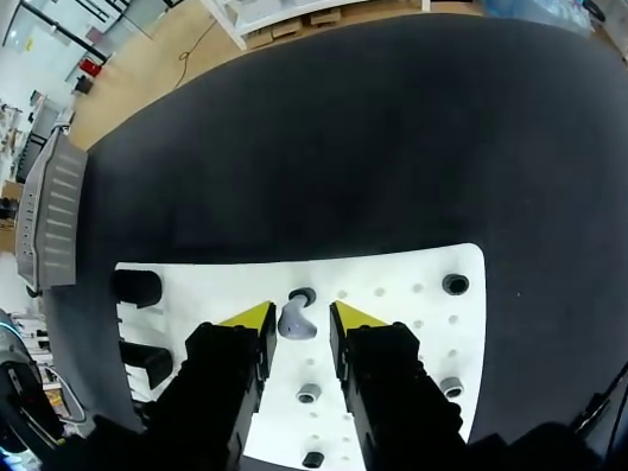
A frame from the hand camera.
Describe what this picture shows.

A robot gripper with black and yellow fingers is held over a white board with holes and small cylindrical pieces, on a dark table in a workshop-like room.

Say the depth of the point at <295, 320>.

10.3 cm

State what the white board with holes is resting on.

The white board is on a dark table.

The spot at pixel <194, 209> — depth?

17.5 cm

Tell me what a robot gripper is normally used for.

It is used for grasping and moving objects.

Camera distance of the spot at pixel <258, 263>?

14.8 cm

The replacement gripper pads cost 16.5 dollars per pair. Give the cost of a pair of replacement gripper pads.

A pair costs 16.5 dollars.

